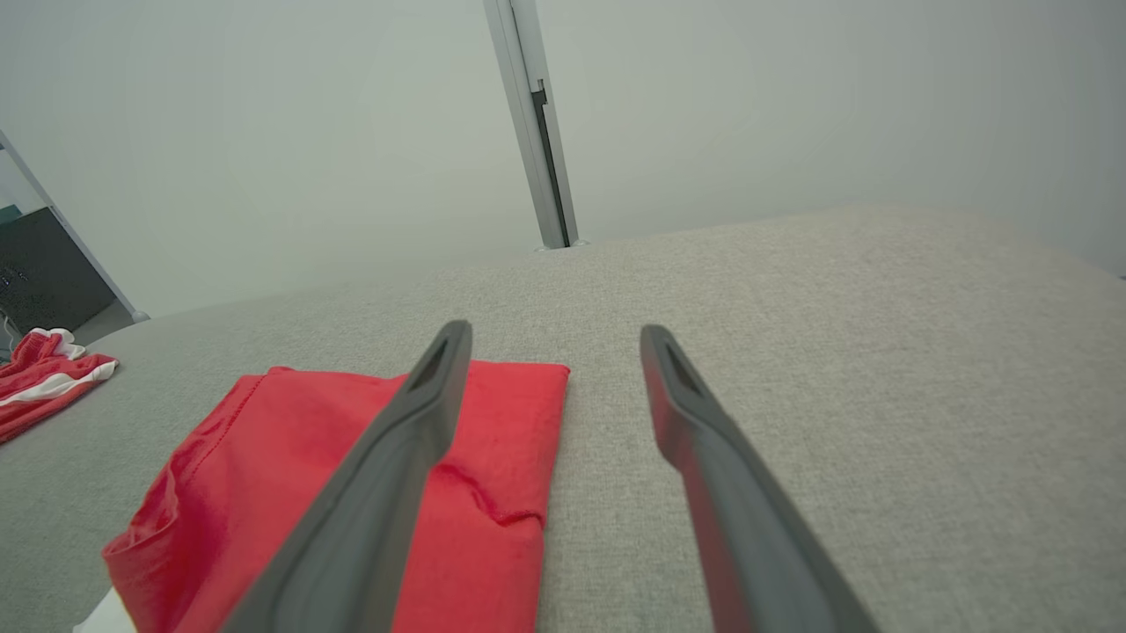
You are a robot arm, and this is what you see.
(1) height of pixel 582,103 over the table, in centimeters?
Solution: 7.8 centimeters
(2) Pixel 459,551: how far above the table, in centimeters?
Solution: 1.8 centimeters
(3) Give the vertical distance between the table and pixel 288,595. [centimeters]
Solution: 12.8 centimeters
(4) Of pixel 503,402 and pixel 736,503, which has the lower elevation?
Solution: Pixel 503,402
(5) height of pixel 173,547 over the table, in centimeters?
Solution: 3.3 centimeters
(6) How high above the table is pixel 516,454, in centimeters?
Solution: 2.3 centimeters
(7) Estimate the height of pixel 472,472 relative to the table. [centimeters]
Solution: 2.6 centimeters
